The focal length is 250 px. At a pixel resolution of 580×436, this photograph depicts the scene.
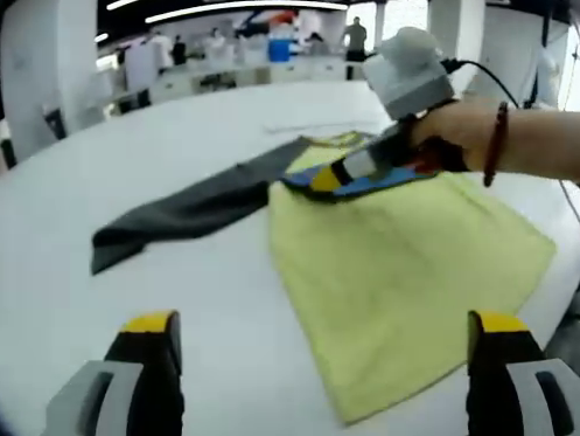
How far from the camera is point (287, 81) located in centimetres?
218.2

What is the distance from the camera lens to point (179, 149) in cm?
48.1

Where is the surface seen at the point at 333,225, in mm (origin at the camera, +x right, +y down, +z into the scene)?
(49, 8, 280)

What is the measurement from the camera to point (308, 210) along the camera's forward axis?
0.985 ft

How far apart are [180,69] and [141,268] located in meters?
2.984

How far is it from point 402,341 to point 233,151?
40.9 centimetres

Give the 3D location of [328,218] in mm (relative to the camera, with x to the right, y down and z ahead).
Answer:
(45, 0, 290)

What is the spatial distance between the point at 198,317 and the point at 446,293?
230 millimetres

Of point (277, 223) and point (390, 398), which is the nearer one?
point (390, 398)

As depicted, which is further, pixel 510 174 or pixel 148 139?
pixel 148 139

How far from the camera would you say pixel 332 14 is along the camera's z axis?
4730mm

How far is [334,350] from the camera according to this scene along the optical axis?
6.77 inches

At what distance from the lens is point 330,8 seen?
480.7 centimetres

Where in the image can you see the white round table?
[113,320]

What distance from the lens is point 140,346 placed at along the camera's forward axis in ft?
0.247

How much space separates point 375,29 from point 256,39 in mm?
4425

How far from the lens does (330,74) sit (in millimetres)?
2255

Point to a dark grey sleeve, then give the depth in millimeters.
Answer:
[186, 209], 307 millimeters

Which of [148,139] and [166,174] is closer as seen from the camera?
[166,174]
